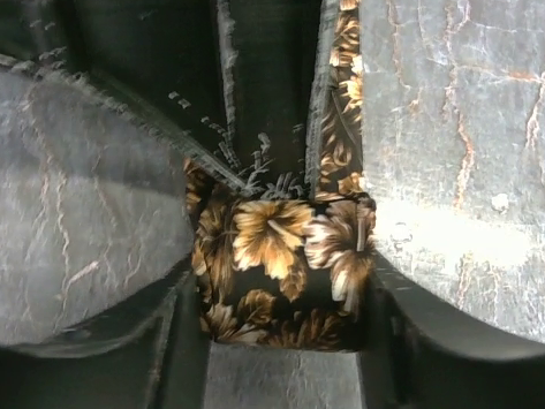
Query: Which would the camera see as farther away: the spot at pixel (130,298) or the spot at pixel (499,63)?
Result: the spot at pixel (499,63)
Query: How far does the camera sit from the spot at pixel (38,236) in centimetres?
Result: 15.5 cm
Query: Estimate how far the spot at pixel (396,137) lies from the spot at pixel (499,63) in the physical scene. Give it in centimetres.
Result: 5.4 cm
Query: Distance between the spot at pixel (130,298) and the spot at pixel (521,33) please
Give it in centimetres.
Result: 17.8 cm
